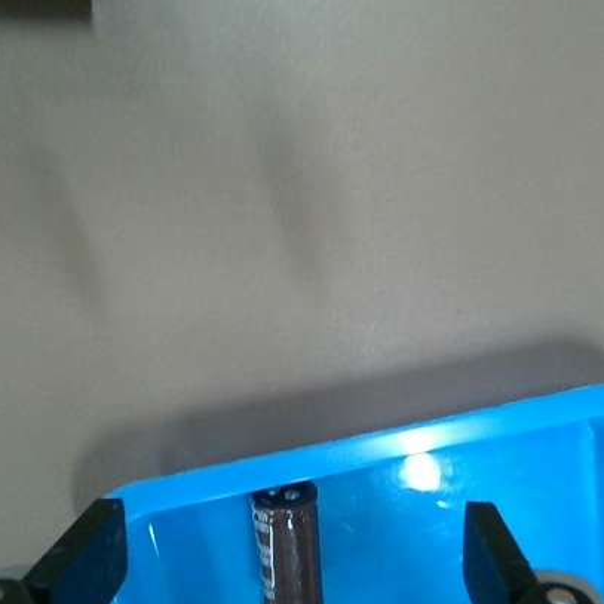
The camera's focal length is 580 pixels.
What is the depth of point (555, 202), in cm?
25.4
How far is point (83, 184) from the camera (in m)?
0.23
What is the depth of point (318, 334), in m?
0.26
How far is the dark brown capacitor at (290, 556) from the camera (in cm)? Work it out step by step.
True size ≈ 2.5 cm
Edge pixels: (260, 559), (318, 554)
Size in pixels = sqrt((318 - 260)^2 + (559 - 554)^2) = 58 px
Distance = focal length * true size / size in pixels = 580 * 2.5 / 58 = 25.0 cm
